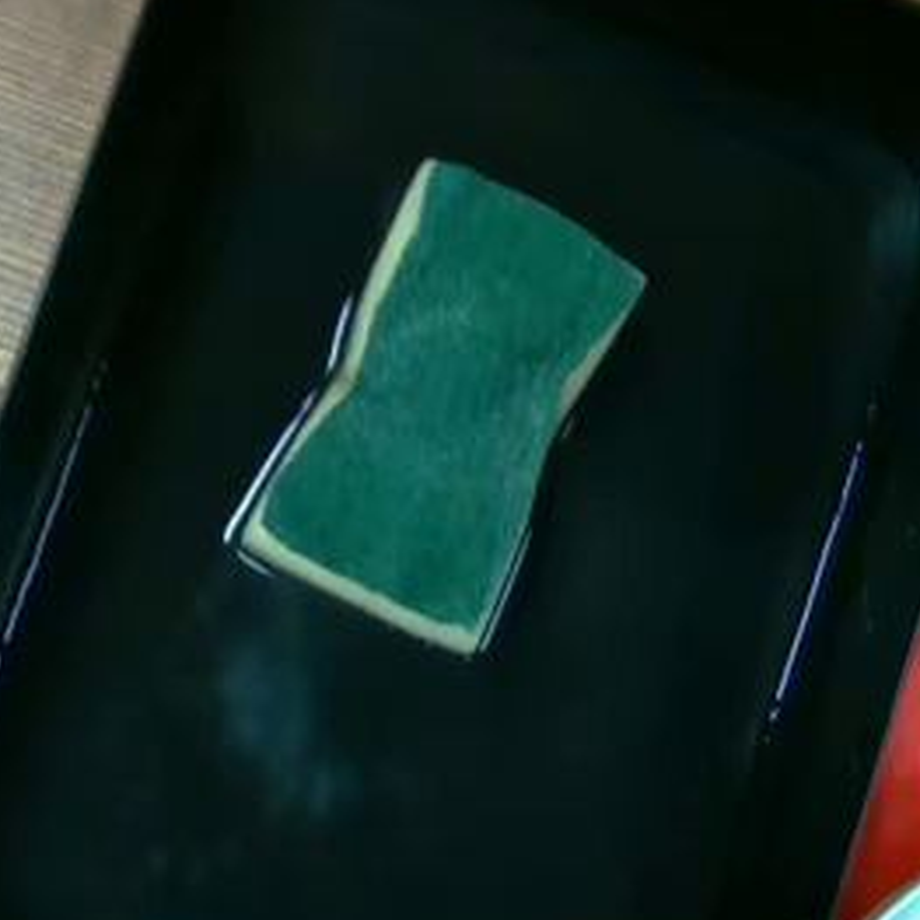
How far from the camera would you say the green sponge located at 442,400 is? Answer: It's about 22.9 centimetres away.
How long is the green sponge located at 442,400? Answer: Estimated 8.9 centimetres.
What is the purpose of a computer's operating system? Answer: An operating system manages the computer's hardware and provides services for the programs that run on it.
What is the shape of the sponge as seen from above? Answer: It has an hourglass-like shape that narrows in the middle.
I'd like to know the width of the green sponge located at 442,400. Answer: 4.7 centimetres, roughly.
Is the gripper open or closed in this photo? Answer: No gripper is visible in the photo, so its state cannot be determined.
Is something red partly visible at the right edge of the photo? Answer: Yes, something red is partly visible there.
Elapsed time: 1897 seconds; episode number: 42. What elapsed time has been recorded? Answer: 1897 seconds.
